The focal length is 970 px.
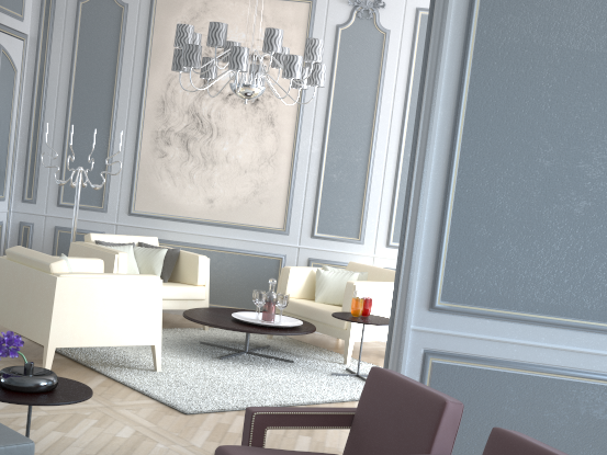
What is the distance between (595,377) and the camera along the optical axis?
3.89m

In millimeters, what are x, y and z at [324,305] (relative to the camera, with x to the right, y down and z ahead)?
(145, 548, 6840)

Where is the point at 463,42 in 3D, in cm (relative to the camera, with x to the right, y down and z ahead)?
(63, -73, 388)

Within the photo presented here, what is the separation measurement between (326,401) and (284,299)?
1080 millimetres

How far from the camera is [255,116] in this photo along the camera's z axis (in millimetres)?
7602

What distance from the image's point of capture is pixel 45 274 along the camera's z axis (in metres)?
5.17

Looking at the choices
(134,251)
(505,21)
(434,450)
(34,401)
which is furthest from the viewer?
(134,251)

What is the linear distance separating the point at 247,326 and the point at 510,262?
2.54m

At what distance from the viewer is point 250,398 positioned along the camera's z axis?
5.14 m

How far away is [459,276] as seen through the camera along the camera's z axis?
12.9 ft

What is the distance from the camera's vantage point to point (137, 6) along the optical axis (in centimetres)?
763

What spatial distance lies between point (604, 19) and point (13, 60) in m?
5.01

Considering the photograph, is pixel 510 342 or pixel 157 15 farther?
pixel 157 15

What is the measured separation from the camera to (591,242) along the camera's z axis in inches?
152

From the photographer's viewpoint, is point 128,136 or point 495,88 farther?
point 128,136

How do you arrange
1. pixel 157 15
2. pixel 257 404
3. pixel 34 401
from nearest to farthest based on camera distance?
1. pixel 34 401
2. pixel 257 404
3. pixel 157 15

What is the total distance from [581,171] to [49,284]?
2.79 metres

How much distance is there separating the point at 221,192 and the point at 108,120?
1.07 metres

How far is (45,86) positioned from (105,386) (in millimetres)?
3444

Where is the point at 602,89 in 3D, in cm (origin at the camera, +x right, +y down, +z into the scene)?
(116, -54, 384)

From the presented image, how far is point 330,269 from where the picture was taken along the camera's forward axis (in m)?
7.13

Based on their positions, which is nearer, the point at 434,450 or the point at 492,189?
the point at 434,450

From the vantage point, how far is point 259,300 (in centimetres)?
622
